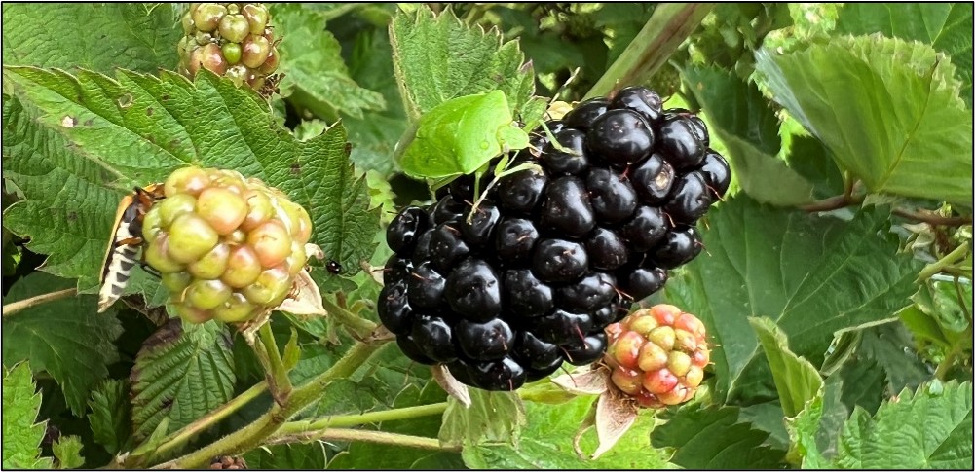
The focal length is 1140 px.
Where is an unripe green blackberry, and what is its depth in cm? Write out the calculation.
Location: (224, 244)
Endpoints: (148, 211), (294, 275)
Span in the image = √((294 - 148)² + (275 - 211)²) = 159 px
Physical span ≈ 1.2 cm
Distance = focal length × physical span / span in the image = 1140 × 1.2 / 159 = 8.6 cm
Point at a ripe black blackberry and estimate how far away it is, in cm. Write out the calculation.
Location: (553, 241)
Endpoints: (400, 346), (705, 133)
Span in the image = √((705 - 400)² + (346 - 133)²) = 372 px
Physical span ≈ 3.2 cm
Distance = focal length × physical span / span in the image = 1140 × 3.2 / 372 = 9.8 cm
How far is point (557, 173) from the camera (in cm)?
9.8
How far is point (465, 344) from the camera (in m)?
0.099
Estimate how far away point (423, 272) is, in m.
0.101
